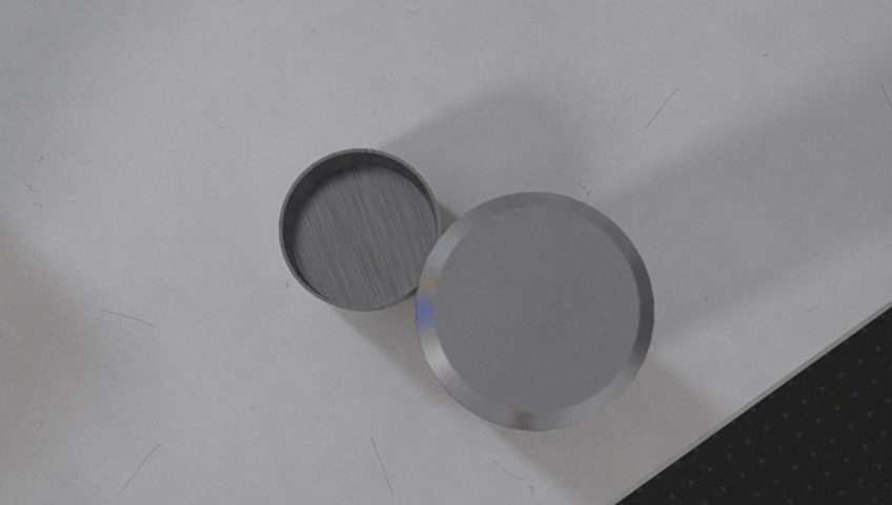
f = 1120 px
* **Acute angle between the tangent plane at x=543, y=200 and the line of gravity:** 45°
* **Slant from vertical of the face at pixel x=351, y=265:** 90°
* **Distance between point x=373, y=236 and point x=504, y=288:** 13.8 cm
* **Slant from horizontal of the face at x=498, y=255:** 0°
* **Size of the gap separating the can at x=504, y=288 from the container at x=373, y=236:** 0.4 cm
